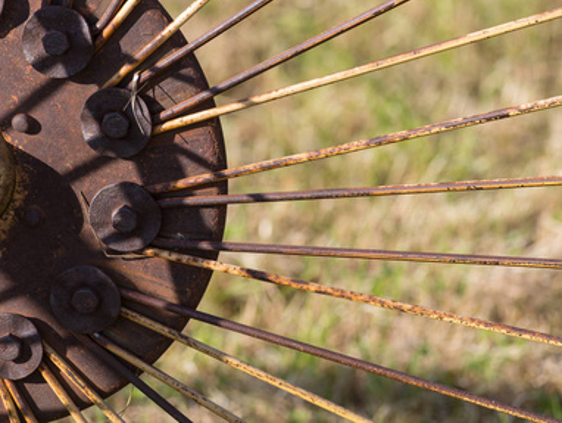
3D dist the rusted metal disc at (58, 42) to the metal washer at (116, 204) (inches):
5.0
object width the metal washer at (116, 204) (inches):
2.1
depth at the metal washer at (116, 204) (inches):
40.8
estimated width of the rusted metal disc at (58, 42) (inches):
2.1
